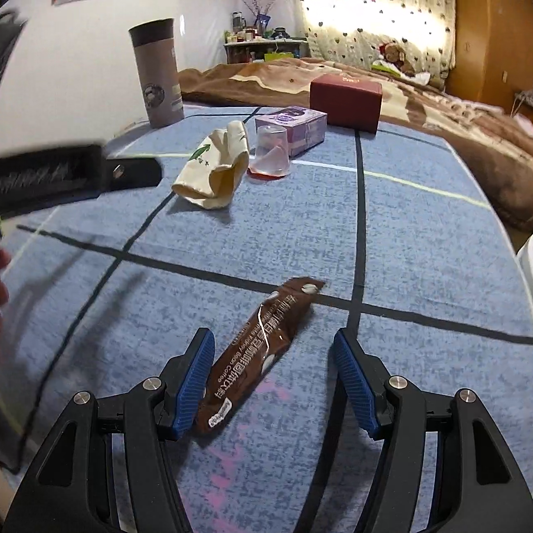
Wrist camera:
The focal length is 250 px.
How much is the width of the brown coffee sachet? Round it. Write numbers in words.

Two centimetres

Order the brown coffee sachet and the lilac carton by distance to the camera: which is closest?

The brown coffee sachet

